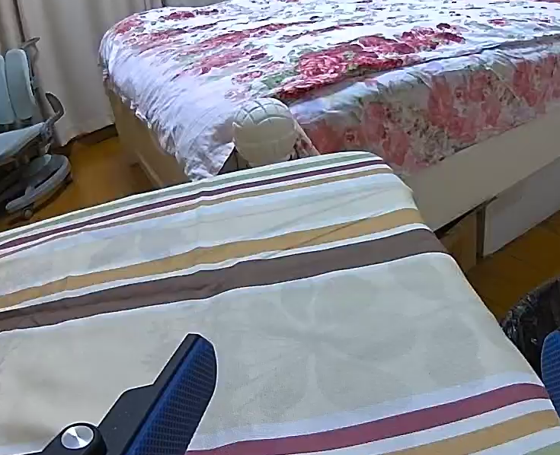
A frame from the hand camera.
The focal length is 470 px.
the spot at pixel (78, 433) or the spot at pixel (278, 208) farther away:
spot at pixel (278, 208)
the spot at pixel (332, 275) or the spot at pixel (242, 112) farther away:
spot at pixel (242, 112)
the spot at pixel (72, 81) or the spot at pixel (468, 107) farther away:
spot at pixel (72, 81)
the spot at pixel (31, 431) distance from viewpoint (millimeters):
246
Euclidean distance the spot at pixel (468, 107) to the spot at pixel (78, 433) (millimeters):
964
